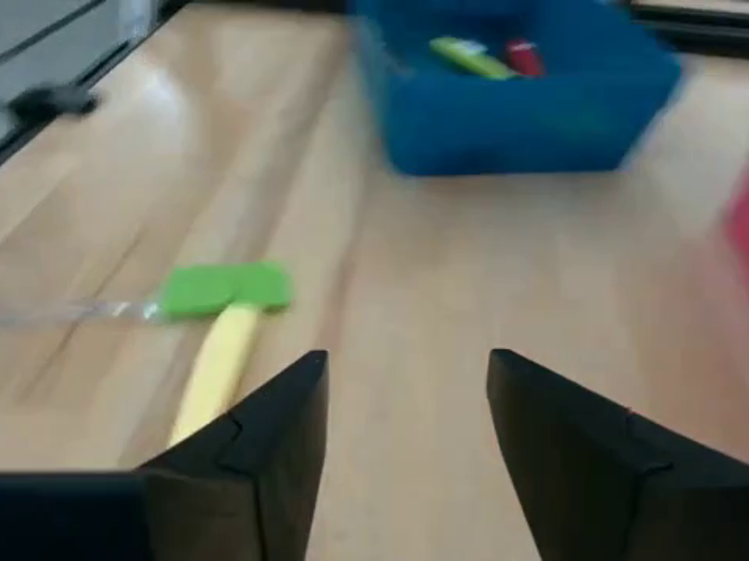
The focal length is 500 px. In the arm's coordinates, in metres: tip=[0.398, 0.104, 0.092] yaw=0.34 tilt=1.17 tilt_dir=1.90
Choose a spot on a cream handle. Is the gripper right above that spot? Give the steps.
Cream handle: pixel (212, 366)
Where the gripper would land: (380, 529)
Offset right in the image ≈ -0.068 m
Offset up in the image ≈ 0.061 m
Image right, in the arm's axes = (cos(yaw), sin(yaw)) = (cos(0.34), sin(0.34)) = (0.943, 0.333)
Image up, in the arm's axes = (-sin(yaw), cos(yaw)) = (-0.333, 0.943)
Move = offset right · image right + offset up · image up = -0.068 · (0.943, 0.333) + 0.061 · (-0.333, 0.943) = (-0.084, 0.035) m
New position = tip + move = (0.398, 0.104) + (-0.084, 0.035) = (0.314, 0.139) m
Distance to move = √((-0.084)² + 0.035²) = 0.091 m
Lined up (within 0.02 m)? 0.091 ≥ 0.02, so no
